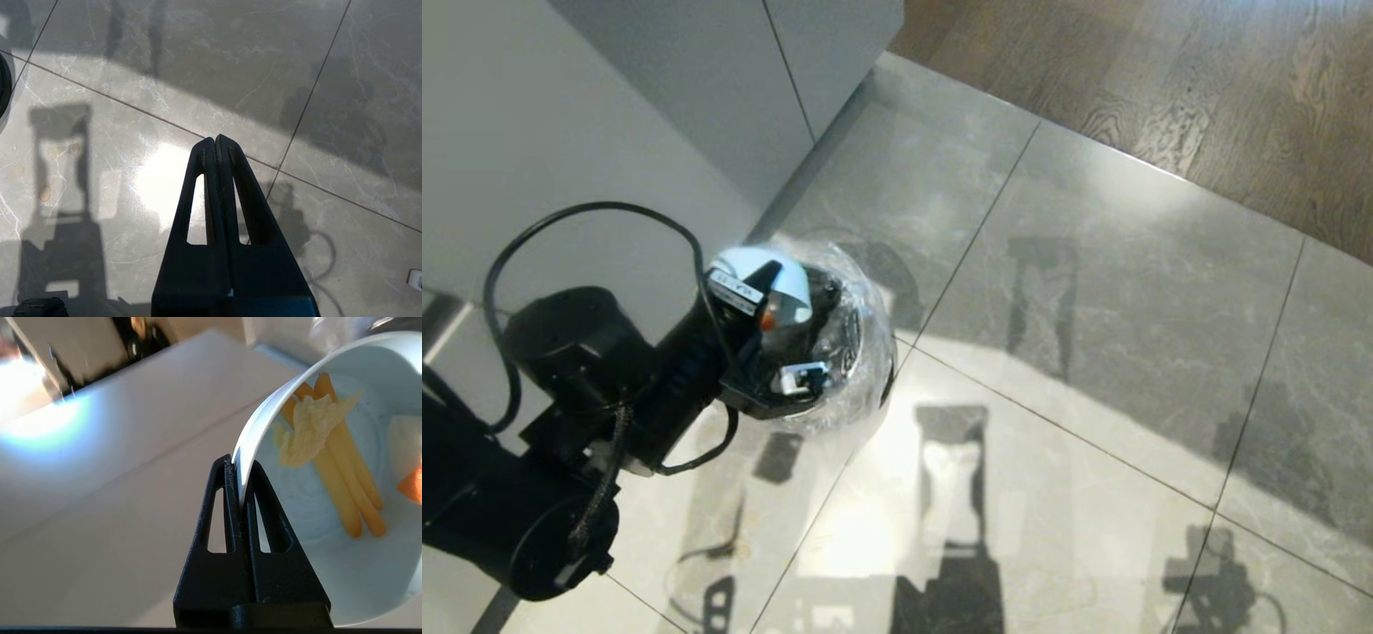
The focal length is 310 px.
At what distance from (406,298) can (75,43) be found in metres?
0.859

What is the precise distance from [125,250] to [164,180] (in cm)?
16.3

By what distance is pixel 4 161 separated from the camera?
24.97 inches

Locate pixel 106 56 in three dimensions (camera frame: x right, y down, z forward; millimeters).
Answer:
(-228, -222, 657)

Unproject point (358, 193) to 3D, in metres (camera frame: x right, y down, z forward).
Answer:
(0.295, 0.071, 0.632)

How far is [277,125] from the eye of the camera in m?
0.644

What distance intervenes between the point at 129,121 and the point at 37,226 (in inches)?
11.67

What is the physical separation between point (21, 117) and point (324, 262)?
705mm

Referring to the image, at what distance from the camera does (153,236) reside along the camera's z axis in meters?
0.623

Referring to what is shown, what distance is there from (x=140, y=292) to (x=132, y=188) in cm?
21.1

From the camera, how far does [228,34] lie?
0.664m

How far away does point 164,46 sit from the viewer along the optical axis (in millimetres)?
661

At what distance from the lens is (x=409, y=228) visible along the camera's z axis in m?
0.628

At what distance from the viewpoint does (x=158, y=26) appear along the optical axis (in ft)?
2.180

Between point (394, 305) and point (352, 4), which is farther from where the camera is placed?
point (352, 4)

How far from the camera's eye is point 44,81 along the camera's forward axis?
65.1 centimetres

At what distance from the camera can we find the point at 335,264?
2.029ft

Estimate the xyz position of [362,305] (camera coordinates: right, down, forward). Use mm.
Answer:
(295, 287, 612)

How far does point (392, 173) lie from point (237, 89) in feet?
1.169
